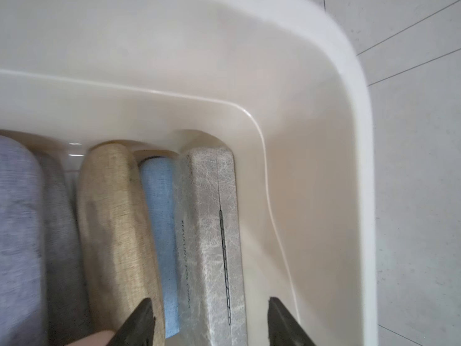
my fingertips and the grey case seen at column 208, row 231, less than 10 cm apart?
yes
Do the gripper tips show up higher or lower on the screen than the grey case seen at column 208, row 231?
lower
